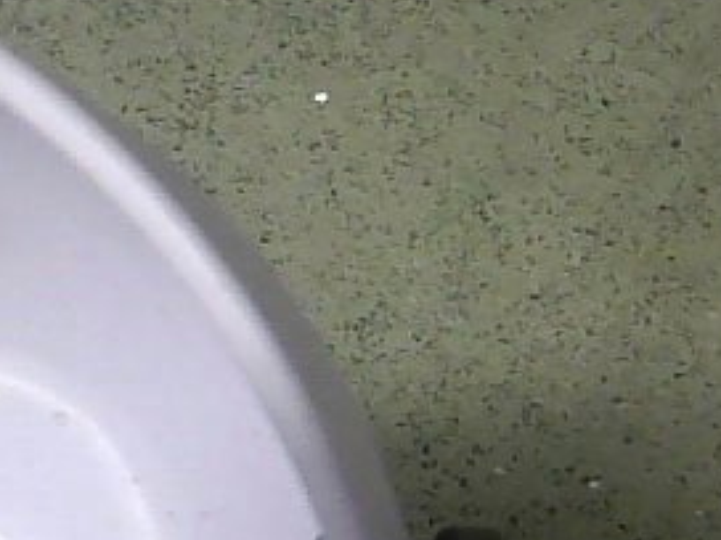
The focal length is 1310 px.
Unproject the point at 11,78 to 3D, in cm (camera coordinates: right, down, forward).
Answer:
(-2.7, -1.5, 10.3)

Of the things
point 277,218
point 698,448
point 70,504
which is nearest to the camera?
point 70,504

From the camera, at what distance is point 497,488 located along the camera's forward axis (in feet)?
1.245

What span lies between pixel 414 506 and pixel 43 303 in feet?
0.775

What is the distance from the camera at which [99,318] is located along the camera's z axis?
0.154 m

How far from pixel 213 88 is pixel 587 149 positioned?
12.4 cm

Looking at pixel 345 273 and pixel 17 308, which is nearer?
pixel 17 308

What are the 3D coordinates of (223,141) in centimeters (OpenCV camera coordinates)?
(-4.4, -4.1, 42.6)

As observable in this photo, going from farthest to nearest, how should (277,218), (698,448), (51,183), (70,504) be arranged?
(277,218) > (698,448) > (70,504) > (51,183)

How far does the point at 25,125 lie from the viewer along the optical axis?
13.8 centimetres

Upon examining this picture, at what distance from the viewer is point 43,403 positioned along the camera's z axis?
16.4 centimetres

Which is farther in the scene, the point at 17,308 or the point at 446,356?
the point at 446,356

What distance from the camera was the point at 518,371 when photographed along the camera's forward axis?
394mm

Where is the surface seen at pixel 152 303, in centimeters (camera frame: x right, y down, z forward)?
(-2.3, 0.4, 14.8)

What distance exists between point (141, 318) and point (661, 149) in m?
0.304

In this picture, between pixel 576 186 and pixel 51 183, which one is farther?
pixel 576 186

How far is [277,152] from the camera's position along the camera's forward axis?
42.5 centimetres

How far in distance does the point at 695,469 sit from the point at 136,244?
0.898 feet

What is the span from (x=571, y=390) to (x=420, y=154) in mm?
92

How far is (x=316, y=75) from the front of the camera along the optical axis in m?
0.437

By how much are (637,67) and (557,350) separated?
0.107 meters

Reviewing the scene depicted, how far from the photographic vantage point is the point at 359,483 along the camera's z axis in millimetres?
100

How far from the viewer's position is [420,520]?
37.6 cm
